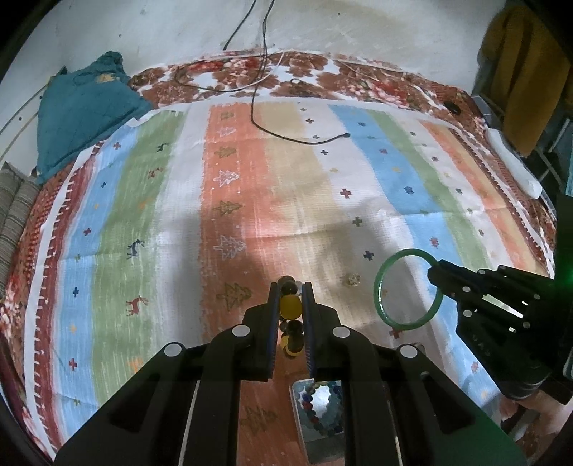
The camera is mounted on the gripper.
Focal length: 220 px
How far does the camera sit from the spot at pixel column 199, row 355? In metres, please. 0.066 metres
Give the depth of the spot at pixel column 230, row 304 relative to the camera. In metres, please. 0.241 metres
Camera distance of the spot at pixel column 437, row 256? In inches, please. 12.2 inches
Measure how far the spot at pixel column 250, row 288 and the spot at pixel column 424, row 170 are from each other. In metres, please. 0.452 metres
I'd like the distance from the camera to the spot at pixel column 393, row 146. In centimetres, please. 45.8 centimetres
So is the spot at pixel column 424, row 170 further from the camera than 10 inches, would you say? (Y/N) Y
